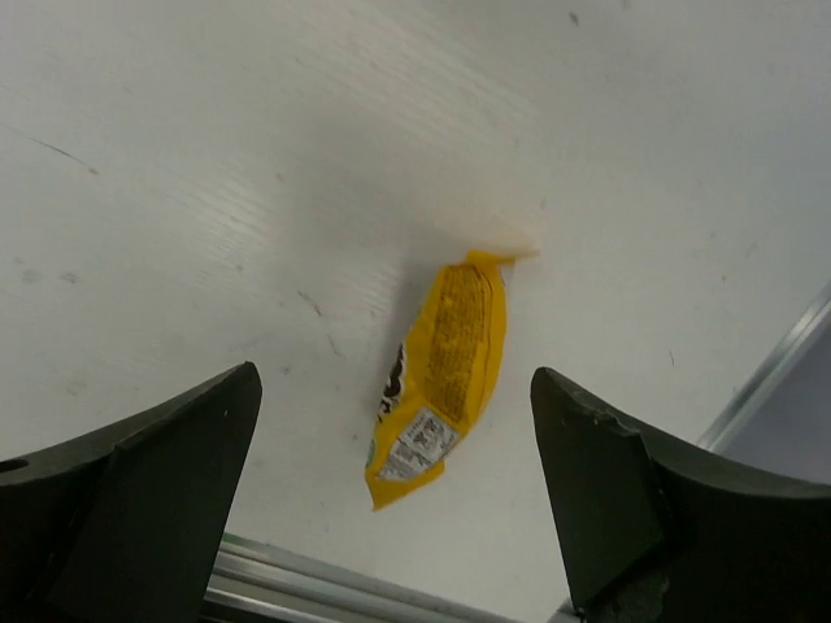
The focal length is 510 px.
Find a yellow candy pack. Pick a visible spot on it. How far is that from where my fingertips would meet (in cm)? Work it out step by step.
Where the fingertips would meet: at (394, 376), depth ≈ 14.9 cm
Yellow candy pack: at (446, 370), depth ≈ 20.6 cm
Forward = object depth - fingertip depth = 20.6 - 14.9 = 5.7 cm
Right of the fingertips ≈ 1.8 cm
Down from the fingertips ≈ 0.4 cm
Straight-line distance = √(forward² + right² + down²) = √(5.7² + 1.8² + 0.4²) = 6.0 cm
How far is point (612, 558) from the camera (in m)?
0.090
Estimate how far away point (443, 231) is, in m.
0.227
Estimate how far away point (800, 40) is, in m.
0.213
